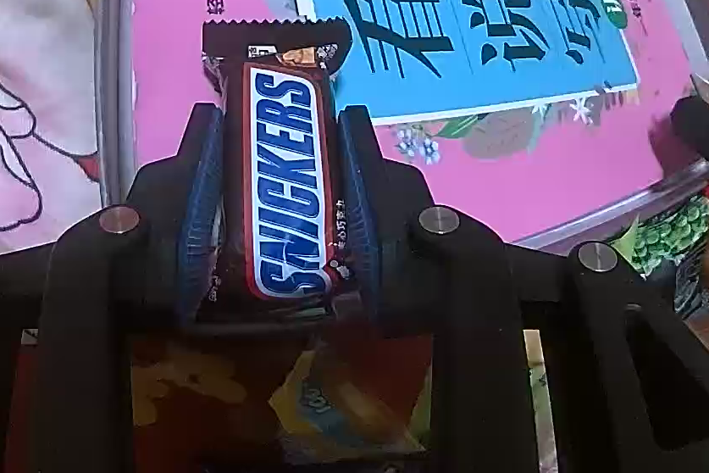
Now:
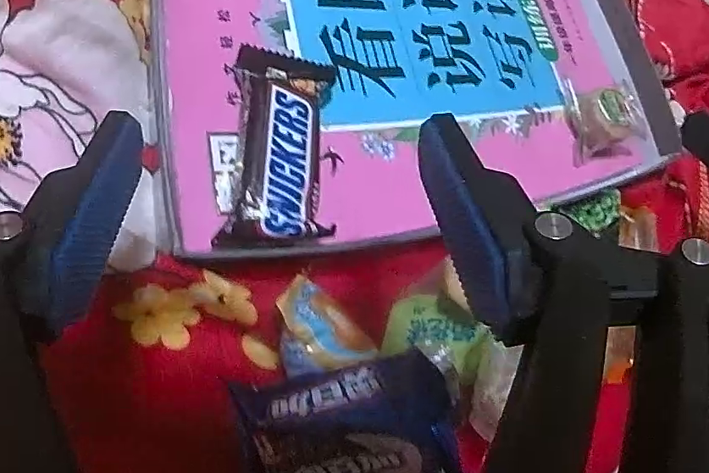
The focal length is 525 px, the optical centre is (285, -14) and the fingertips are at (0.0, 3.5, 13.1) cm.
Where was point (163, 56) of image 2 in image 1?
[125, 26]
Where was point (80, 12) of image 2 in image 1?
out of view
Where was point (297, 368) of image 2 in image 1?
[299, 459]
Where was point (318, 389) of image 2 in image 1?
out of view
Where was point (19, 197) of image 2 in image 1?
out of view
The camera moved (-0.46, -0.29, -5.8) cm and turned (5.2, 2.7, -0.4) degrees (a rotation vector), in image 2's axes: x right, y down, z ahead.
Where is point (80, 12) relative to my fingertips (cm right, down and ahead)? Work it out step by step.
In image 1: out of view, so can't triangulate
Estimated depth: about 17.8 cm
Right of the camera: about -7.4 cm
Down from the camera: about 0.9 cm
Offset = (right, down, depth) - fingertips = (-7.4, 0.9, 17.8) - (0.0, 3.5, 13.1) = (-7.4, -2.6, 4.7) cm
If I closed now, would that point be between the fingertips? no
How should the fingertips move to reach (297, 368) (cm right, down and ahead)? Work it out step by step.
In image 1: (299, 459)
Lens distortion: too large to triangulate
Estimated depth: about 13.0 cm
Right of the camera: about 0.4 cm
Down from the camera: about 11.7 cm
Offset = (right, down, depth) - fingertips = (0.4, 11.7, 13.0) - (0.0, 3.5, 13.1) = (0.4, 8.2, -0.1) cm
If I closed now, would that point be between the fingertips? no
